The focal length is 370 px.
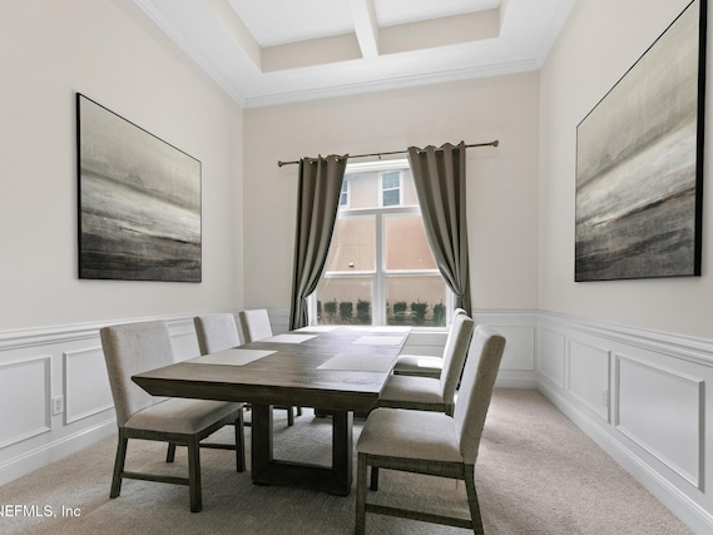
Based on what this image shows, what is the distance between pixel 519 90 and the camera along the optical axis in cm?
381

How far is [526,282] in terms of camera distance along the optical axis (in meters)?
3.80

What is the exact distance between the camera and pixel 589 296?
2.68 metres

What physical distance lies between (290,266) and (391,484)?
2741 mm

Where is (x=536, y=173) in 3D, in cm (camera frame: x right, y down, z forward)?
(179, -94, 379)

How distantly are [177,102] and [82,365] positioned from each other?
231cm

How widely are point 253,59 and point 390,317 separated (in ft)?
9.92

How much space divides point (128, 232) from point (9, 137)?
88cm

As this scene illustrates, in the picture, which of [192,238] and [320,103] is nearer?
[192,238]

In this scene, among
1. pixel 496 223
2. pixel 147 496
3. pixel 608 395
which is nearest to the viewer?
pixel 147 496

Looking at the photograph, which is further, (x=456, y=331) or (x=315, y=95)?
(x=315, y=95)

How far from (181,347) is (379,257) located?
7.23 feet

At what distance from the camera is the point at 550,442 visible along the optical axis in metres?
2.54

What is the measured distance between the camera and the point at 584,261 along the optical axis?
2.71 meters

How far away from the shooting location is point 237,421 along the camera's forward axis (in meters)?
2.07

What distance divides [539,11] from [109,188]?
11.8ft

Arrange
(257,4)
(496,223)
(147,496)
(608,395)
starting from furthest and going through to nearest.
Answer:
(496,223) → (257,4) → (608,395) → (147,496)

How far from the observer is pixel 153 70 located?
9.80ft

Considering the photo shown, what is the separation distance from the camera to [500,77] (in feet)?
12.6

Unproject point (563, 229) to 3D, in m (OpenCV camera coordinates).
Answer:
(1.73, -0.31, 3.19)

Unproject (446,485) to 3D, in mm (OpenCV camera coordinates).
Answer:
(468, 1139, 1968)

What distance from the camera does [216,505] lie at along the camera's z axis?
5.69 feet

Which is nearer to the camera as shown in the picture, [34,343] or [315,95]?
[34,343]
